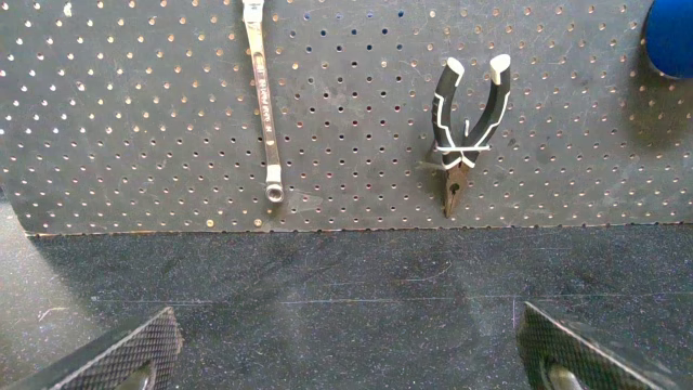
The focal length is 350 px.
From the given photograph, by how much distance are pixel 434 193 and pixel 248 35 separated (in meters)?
0.225

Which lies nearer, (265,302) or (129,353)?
(129,353)

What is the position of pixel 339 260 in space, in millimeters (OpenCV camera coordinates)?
(0, 62, 339)

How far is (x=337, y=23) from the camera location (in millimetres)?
287

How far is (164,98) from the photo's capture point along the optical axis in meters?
0.317

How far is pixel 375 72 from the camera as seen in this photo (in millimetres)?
305

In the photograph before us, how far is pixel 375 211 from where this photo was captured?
368 mm

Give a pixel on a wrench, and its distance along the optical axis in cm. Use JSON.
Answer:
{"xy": [262, 99], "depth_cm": 30.2}

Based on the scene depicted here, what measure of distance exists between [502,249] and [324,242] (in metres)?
0.178

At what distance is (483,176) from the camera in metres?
0.349

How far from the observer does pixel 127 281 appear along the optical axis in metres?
0.322

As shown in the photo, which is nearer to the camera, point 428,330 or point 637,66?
point 428,330

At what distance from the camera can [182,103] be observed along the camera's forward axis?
1.046 feet

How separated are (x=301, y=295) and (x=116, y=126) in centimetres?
23.5

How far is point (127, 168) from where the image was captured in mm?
349

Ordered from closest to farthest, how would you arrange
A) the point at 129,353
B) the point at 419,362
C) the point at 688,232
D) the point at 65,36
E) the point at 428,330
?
the point at 129,353
the point at 419,362
the point at 428,330
the point at 65,36
the point at 688,232

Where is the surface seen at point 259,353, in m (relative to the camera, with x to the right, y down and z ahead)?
(-0.058, 0.115, 0.254)

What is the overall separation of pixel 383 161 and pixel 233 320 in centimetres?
19.5
